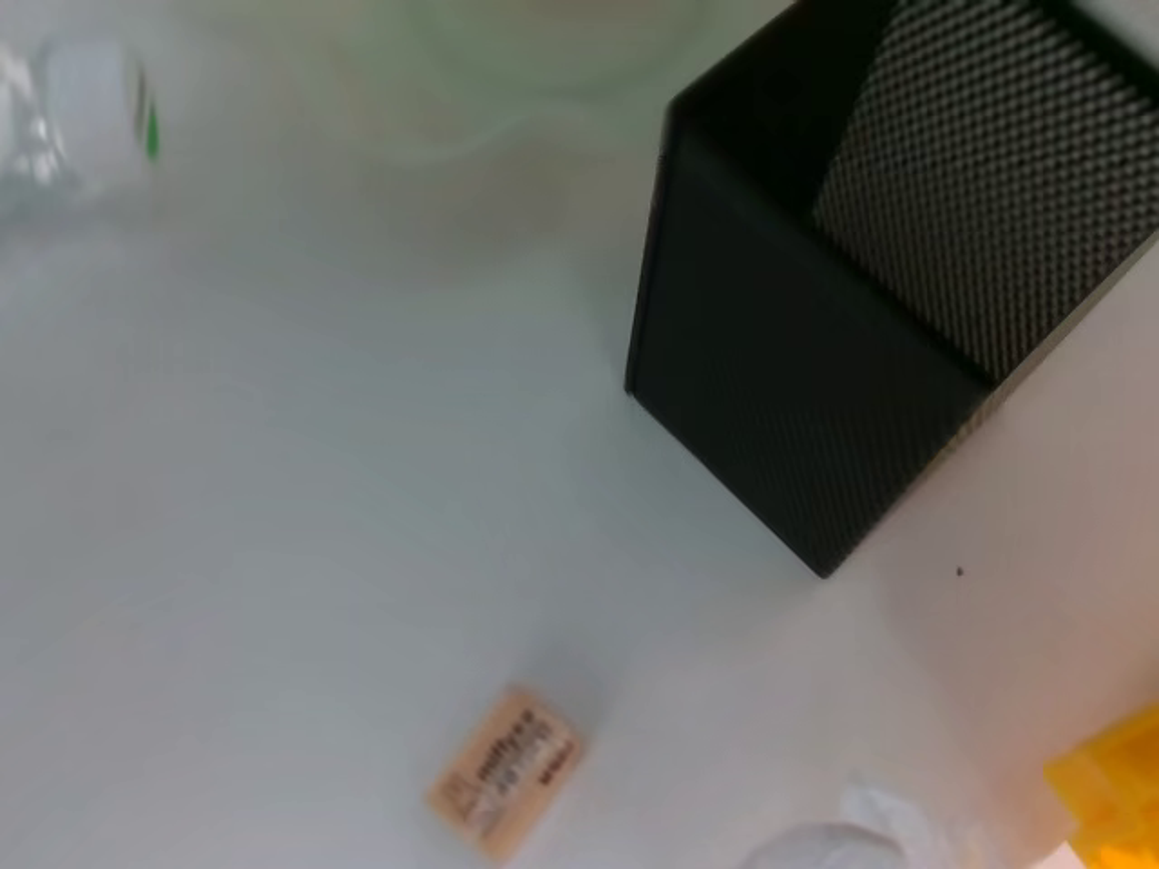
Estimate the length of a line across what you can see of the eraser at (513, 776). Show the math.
Physical size ≈ 2.3 cm
Endpoints: (466, 740), (549, 804)
Size in the image = √((549 − 466)² + (804 − 740)²) = 105 px
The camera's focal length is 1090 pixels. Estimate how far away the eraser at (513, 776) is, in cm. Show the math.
Depth = focal length × physical size / size in the image = 1090 × 2.3 / 105 = 23.9 cm
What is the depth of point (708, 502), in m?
0.275
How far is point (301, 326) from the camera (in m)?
0.289
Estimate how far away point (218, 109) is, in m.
0.314
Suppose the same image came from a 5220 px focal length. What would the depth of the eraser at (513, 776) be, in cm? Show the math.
Depth = focal length × physical size / size in the image = 5220 × 2.3 / 105 = 114.3 cm
